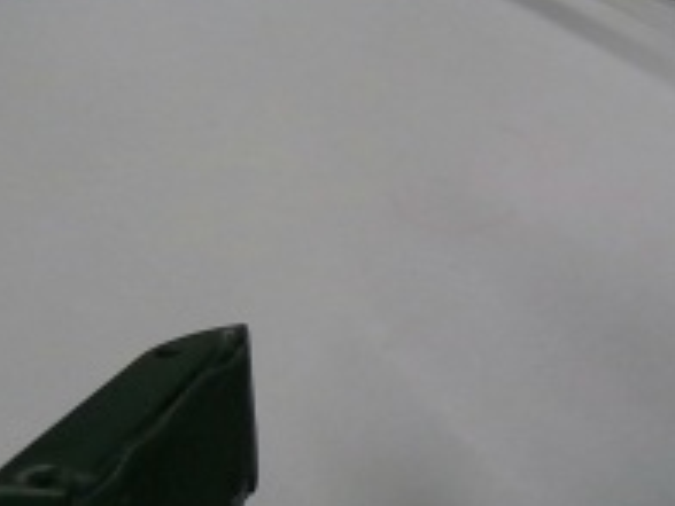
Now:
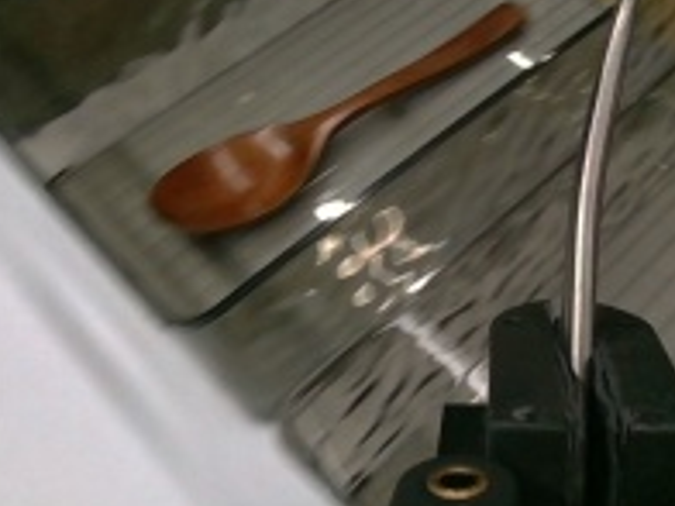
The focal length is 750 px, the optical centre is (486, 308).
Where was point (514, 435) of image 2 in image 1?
on the gripper
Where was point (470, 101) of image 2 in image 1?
out of view
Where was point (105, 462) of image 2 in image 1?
[566, 69]
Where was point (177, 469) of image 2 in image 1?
[657, 68]
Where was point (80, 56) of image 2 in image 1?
out of view
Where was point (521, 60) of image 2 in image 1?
out of view
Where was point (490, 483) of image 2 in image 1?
on the gripper
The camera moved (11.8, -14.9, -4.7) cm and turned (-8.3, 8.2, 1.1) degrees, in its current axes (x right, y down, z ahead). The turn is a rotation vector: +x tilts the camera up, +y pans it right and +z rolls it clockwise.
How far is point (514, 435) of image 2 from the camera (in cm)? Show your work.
Match in image 1: it moves with the camera, so can't triangulate
Depth by eye: about 7.6 cm
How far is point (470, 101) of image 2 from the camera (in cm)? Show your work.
Match in image 1: out of view, so can't triangulate
Depth by eye: about 31.5 cm
